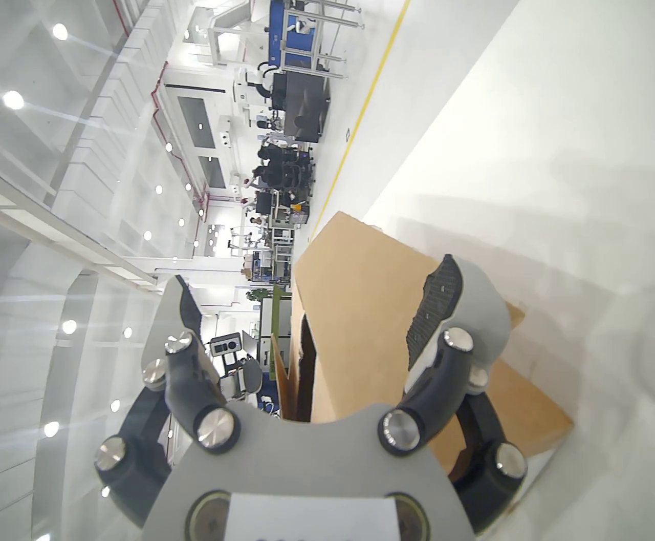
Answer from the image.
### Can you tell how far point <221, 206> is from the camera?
690 cm

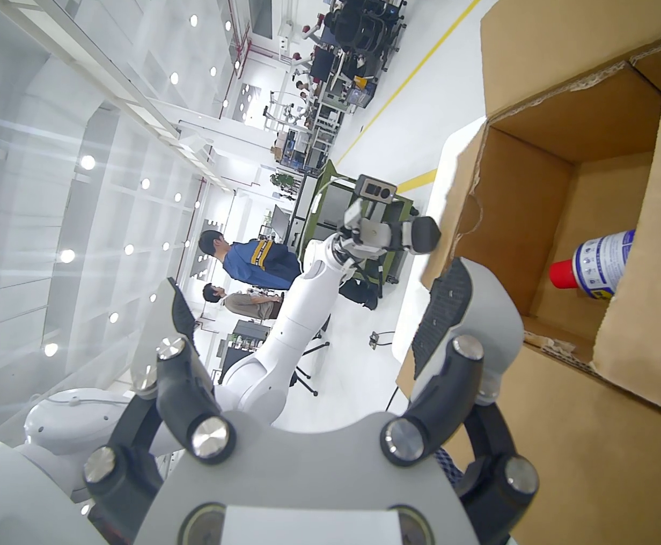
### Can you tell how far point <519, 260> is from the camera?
35 cm

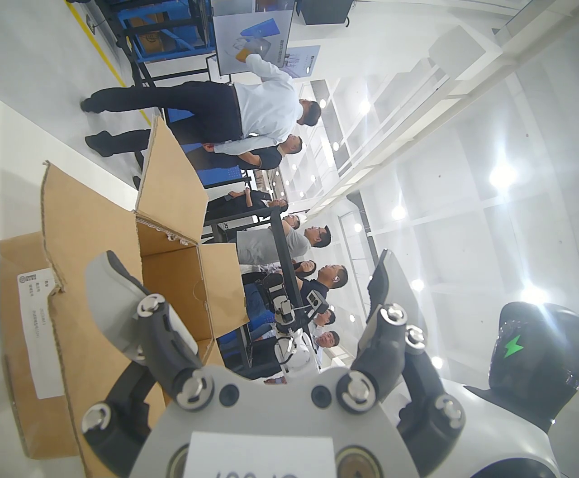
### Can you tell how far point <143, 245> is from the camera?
39 cm

